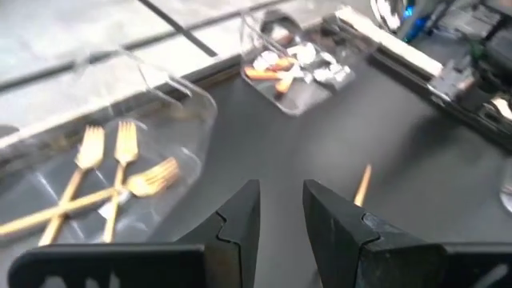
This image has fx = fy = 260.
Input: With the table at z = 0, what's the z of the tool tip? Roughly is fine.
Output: Approximately 0.21 m.
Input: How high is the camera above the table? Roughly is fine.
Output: Approximately 0.30 m.
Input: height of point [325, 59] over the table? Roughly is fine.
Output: Approximately 0.02 m.
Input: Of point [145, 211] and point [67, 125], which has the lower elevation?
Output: Point [145, 211].
